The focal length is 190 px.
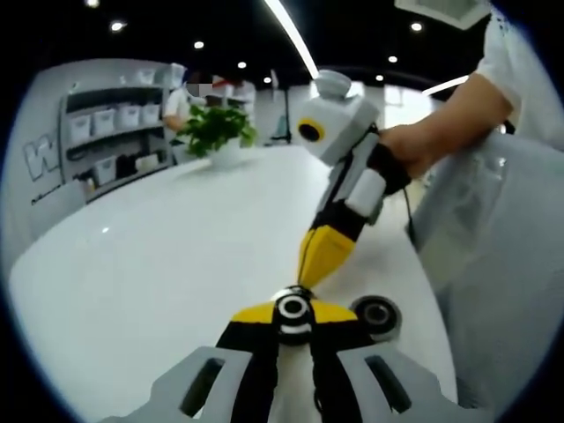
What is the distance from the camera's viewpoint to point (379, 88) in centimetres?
368.6

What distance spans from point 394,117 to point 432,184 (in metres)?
5.14

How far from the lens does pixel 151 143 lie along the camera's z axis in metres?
2.07

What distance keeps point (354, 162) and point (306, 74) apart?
5.56m

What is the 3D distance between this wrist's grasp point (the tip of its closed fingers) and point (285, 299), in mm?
13

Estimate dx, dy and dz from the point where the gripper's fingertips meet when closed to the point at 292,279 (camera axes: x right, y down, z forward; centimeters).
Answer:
(0.0, 0.2, 5.9)

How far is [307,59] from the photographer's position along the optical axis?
2.77 m

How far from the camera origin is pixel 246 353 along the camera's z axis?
6.0 centimetres

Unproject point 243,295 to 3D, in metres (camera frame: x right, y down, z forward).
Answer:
(-0.041, 0.071, 0.156)

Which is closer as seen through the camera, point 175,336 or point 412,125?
point 175,336

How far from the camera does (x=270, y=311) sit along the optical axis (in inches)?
4.01

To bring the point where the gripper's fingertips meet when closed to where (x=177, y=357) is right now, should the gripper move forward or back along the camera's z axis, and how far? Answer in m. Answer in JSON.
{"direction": "back", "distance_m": 0.024}

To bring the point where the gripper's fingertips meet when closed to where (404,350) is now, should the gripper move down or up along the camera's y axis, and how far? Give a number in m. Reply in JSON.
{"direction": "down", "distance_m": 0.039}

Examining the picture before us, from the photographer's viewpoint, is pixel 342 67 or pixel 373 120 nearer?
pixel 373 120

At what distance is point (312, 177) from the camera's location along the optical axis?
53.8cm

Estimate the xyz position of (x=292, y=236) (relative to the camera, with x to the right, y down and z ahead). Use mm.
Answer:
(5, 25, 247)

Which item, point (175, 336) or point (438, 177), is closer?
point (175, 336)

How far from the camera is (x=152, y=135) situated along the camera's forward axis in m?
2.03

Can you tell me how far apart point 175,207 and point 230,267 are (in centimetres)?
27.3

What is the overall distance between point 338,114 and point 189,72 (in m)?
3.86

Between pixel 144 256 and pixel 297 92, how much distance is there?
547.0cm

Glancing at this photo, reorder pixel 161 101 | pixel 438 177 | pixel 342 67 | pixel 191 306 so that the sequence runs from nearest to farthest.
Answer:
pixel 191 306
pixel 438 177
pixel 161 101
pixel 342 67

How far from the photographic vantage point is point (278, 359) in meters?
0.10

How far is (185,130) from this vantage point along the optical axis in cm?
64.1

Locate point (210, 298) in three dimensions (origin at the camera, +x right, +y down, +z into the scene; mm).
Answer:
(-72, 75, 151)

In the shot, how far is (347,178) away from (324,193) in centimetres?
5.4

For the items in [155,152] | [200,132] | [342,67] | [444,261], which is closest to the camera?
[444,261]
